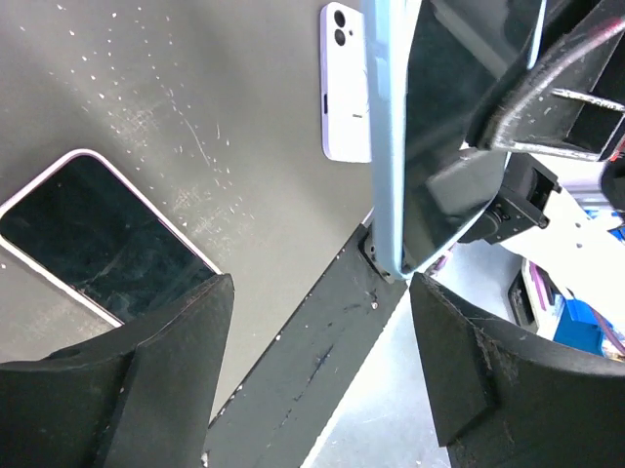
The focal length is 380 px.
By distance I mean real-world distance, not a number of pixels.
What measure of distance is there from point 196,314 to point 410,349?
0.42m

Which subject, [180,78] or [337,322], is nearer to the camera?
[180,78]

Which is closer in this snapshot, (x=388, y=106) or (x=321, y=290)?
(x=388, y=106)

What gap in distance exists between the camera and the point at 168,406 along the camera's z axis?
8.9 centimetres

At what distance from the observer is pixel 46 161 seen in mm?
233

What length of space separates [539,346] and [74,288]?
254mm

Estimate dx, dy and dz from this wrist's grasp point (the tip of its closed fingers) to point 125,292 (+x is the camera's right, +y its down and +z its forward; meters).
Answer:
(-0.131, 0.020, 0.107)

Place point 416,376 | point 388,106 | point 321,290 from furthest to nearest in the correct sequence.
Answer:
1. point 416,376
2. point 321,290
3. point 388,106

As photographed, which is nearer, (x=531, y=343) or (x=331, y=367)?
(x=531, y=343)

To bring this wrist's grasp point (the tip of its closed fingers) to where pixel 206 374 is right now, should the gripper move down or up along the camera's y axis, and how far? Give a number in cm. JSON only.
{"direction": "down", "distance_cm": 2.4}

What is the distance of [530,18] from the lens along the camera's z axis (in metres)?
0.12

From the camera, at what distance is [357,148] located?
396mm

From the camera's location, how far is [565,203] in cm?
34.8

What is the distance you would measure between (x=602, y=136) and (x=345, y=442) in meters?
0.38

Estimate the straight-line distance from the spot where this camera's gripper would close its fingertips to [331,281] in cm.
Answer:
24.5

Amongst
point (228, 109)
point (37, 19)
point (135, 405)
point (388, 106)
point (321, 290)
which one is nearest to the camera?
point (135, 405)

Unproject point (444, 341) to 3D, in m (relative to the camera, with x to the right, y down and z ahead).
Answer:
(0.036, 0.030, 0.106)

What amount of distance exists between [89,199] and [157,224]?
0.04 m

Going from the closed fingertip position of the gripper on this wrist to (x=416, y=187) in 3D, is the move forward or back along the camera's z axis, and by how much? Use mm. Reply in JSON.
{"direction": "back", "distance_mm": 23}

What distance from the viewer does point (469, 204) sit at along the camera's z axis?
0.16 metres

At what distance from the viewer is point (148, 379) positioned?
79mm

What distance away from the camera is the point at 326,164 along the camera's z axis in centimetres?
38.1

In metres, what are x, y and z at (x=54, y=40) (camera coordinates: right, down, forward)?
(-0.162, -0.120, 0.232)

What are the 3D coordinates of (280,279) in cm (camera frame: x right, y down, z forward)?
(-3.4, 4.1, 35.2)

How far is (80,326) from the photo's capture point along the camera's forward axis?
0.25m

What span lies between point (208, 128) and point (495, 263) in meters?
0.52
